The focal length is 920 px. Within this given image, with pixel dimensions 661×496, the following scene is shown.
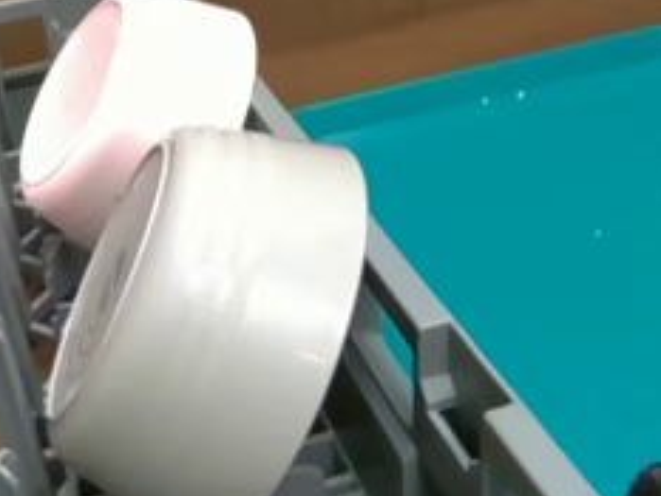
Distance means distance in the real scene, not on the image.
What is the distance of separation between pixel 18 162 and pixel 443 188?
0.718ft

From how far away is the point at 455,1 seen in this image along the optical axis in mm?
673

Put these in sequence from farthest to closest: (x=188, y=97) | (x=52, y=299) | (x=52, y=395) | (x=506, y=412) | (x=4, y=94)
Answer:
1. (x=4, y=94)
2. (x=52, y=299)
3. (x=188, y=97)
4. (x=52, y=395)
5. (x=506, y=412)

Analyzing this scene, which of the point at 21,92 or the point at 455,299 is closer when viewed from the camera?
the point at 455,299

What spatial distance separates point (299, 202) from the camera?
0.224 m

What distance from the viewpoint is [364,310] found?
28.1 centimetres

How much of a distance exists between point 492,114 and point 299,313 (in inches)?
13.33

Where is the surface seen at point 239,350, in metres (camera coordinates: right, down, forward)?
(-0.021, 0.023, 0.208)

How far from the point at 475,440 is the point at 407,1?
1.571 ft

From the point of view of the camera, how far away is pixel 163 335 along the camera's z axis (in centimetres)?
20.7

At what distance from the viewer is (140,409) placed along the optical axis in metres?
0.210

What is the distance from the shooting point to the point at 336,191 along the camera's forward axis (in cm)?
22.9

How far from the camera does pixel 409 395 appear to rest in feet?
0.860

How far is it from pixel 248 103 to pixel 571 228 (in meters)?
0.170

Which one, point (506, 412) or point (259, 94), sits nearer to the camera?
point (506, 412)

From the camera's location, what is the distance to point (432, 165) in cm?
48.0

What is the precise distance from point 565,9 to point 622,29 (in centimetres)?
5.0

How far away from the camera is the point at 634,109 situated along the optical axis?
0.520 metres

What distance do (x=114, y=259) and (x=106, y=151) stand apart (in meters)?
0.095

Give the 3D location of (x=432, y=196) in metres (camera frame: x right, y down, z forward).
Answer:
(0.047, -0.025, 0.457)

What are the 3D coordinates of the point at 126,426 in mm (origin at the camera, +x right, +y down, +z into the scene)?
(-48, 41, 212)

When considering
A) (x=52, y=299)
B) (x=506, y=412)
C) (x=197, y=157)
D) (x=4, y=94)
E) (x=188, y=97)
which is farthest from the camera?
(x=4, y=94)

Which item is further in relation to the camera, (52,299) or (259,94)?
(52,299)
